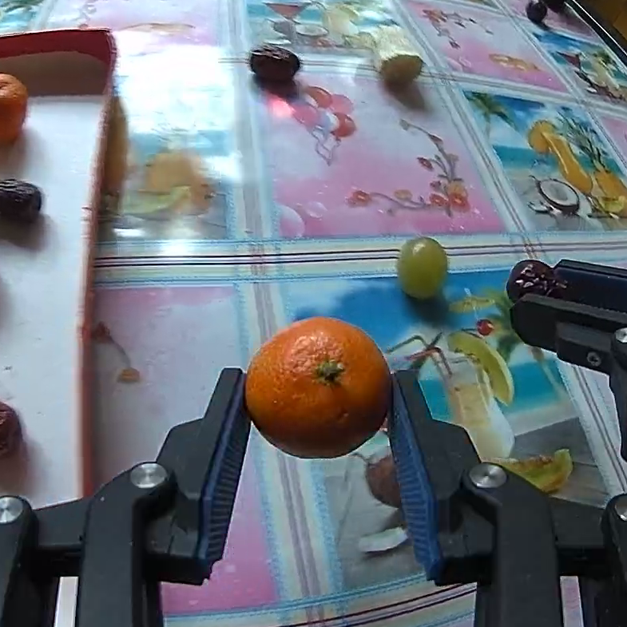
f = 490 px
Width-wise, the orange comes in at 3 centimeters.
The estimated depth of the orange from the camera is 10 centimeters.
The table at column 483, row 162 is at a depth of 28 centimeters.
